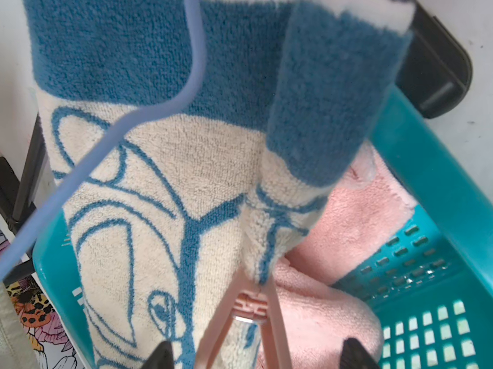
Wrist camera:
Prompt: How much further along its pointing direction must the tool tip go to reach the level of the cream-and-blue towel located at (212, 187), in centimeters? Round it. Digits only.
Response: 7

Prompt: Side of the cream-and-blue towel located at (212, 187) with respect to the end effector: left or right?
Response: left

